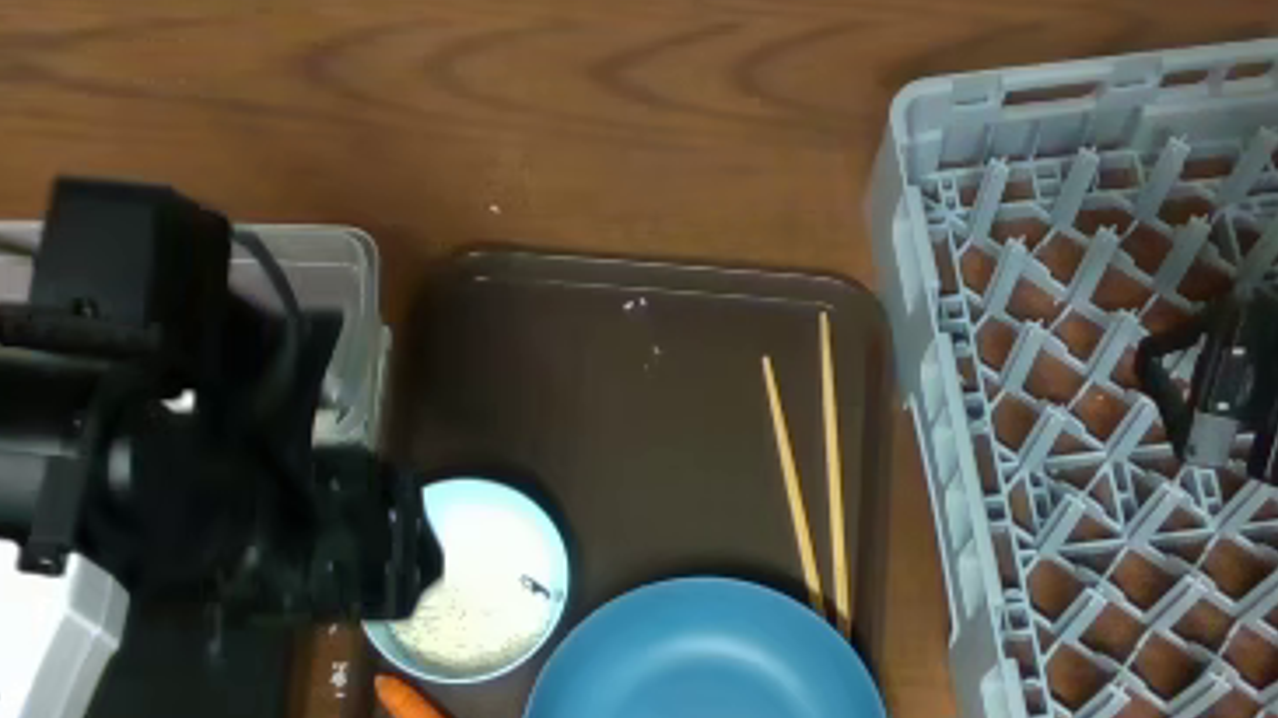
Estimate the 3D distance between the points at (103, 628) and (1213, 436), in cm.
40.8
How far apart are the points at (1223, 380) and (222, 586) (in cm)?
38.1
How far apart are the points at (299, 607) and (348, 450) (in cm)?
6.2
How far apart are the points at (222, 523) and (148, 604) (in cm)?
9.0
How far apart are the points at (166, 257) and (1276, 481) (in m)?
0.405
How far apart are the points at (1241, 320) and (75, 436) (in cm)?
41.2
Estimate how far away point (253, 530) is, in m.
0.578
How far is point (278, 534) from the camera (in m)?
0.592
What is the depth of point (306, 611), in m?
0.603
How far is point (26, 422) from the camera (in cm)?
44.5
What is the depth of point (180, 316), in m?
0.535
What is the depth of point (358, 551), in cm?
60.1
